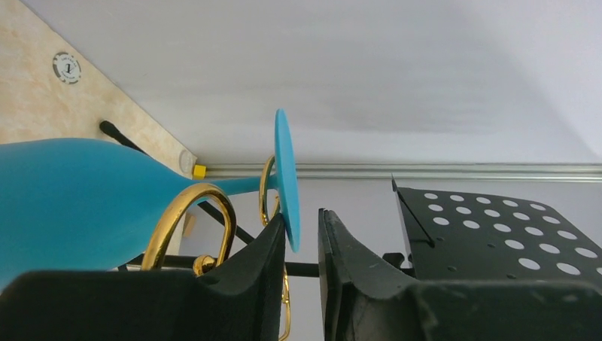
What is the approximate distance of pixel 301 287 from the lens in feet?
2.321

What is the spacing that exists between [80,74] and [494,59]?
565 mm

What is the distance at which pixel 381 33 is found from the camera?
400mm

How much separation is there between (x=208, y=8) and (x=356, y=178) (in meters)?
0.509

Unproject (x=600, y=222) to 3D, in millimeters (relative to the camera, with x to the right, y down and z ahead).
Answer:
(620, 107, 656)

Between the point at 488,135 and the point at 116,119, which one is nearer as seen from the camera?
the point at 116,119

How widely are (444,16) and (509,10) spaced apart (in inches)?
2.69

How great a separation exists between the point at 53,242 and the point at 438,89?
499 millimetres

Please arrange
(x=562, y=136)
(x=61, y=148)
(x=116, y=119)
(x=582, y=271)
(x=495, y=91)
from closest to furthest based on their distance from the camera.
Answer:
(x=61, y=148) < (x=582, y=271) < (x=495, y=91) < (x=116, y=119) < (x=562, y=136)

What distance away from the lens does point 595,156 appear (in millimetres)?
661

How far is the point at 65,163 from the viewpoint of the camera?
161 mm

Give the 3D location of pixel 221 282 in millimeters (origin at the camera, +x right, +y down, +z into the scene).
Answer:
(-17, 24, 70)

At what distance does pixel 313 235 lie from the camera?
744 millimetres

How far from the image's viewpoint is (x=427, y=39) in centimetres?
40.3

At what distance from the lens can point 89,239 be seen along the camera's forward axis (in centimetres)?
15.6

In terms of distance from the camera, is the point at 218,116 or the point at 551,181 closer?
the point at 218,116

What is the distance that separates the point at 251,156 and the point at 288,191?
0.618m

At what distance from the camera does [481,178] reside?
73.0cm

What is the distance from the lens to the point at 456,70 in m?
0.451

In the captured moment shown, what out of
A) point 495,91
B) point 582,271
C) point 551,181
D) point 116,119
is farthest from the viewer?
point 551,181

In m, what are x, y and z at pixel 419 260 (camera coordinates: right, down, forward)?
(0.143, 0.109, 0.387)

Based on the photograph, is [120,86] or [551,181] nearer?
[120,86]

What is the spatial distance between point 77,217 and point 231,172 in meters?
0.664
